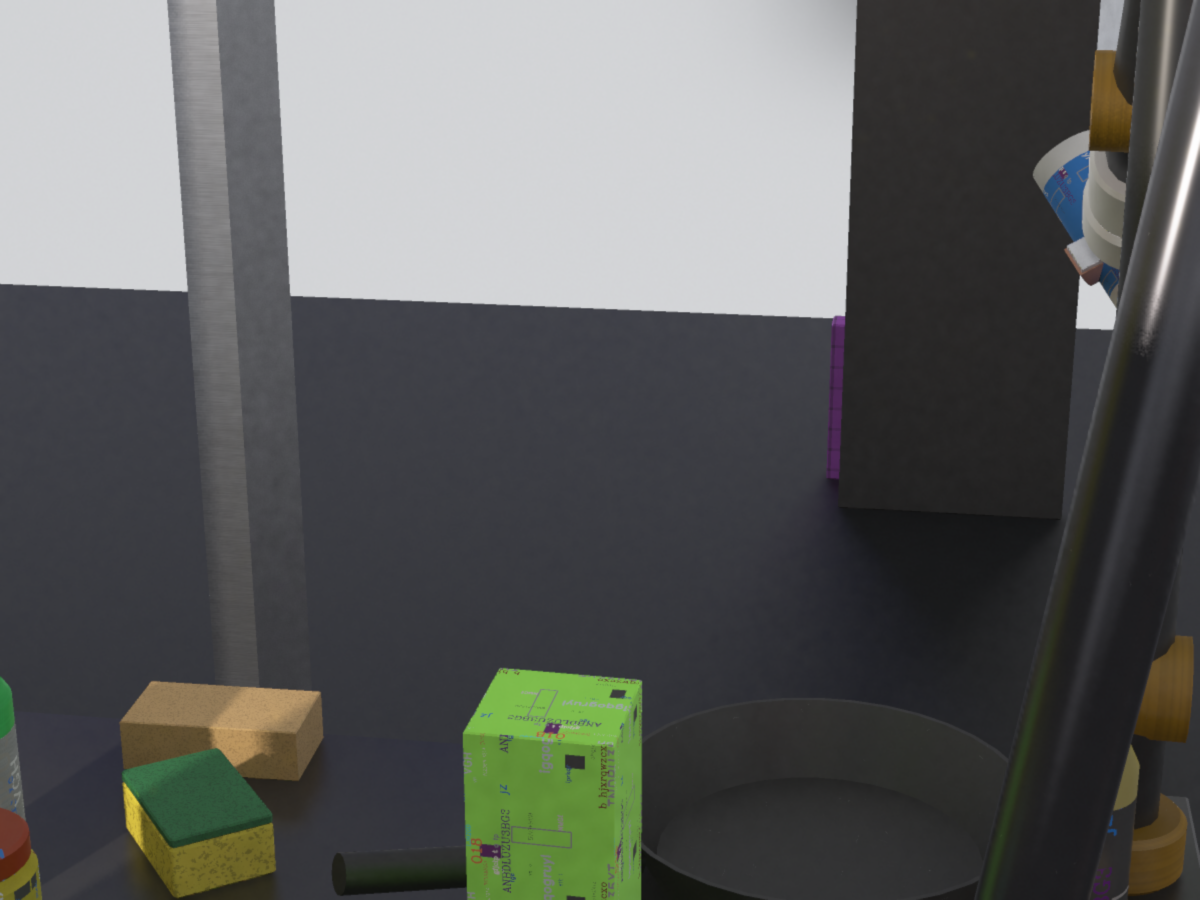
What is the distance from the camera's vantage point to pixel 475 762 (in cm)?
94.3

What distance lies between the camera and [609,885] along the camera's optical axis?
0.950 metres

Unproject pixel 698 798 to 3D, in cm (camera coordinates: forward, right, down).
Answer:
(127.4, 5.9, 21.0)

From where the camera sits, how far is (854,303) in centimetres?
414.3

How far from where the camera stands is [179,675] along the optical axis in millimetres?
3570

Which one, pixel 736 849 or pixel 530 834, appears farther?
pixel 736 849

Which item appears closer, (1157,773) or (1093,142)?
(1157,773)

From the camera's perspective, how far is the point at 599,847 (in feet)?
3.099

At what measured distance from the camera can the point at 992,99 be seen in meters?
3.970

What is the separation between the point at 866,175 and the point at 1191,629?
104.8cm

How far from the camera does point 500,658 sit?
3.629 metres

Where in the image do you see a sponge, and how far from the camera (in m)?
(198, 822), 1.181 m

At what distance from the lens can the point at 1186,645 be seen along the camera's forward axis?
1.152 metres

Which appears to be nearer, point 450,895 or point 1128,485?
point 1128,485

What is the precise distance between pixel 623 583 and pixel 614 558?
0.122 m

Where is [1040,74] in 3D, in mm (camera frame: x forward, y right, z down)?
(3940, 821, -700)

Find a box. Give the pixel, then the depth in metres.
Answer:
(227, 725), 1.302 metres

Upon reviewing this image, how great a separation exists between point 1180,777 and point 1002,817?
2492mm

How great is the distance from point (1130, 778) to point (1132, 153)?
32.2cm
